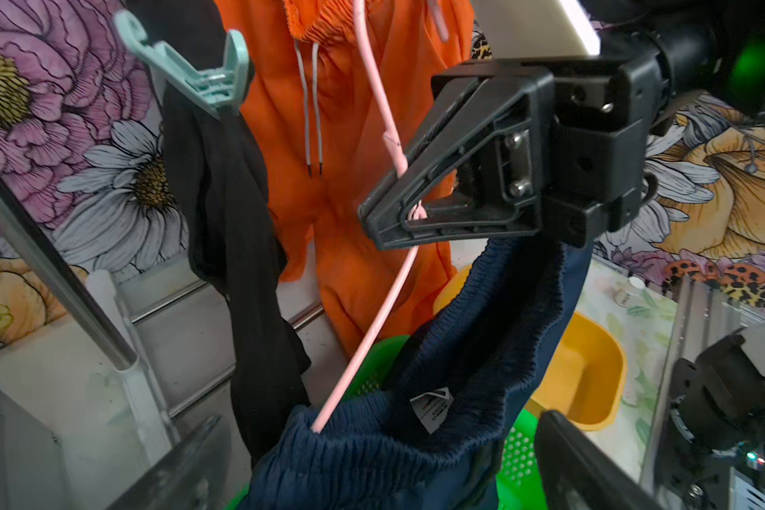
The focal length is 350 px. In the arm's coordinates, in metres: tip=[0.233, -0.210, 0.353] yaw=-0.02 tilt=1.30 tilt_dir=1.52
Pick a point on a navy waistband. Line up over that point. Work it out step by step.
Navy waistband: at (386, 463)
Spot straight below the gripper: (374, 494)
Gap right in the image ≈ 0.004 m
Gap up in the image ≈ 0.007 m
Image right, in the arm's axes = (cos(yaw), sin(yaw)) = (cos(-0.02), sin(-0.02)) = (1.000, -0.020)
Image up, in the arm's axes = (-sin(yaw), cos(yaw)) = (0.020, 1.000)
Move = gap right × image right + gap up × image up = 0.004 × (1.000, -0.020) + 0.007 × (0.020, 1.000) = (0.004, 0.007) m
New position = tip + move = (0.233, -0.210) + (0.004, 0.007) = (0.237, -0.203) m
Length of the move = √(0.004² + 0.007²) = 0.008 m
Lined up already (within 0.02 m)? 0.008 < 0.02, so yes
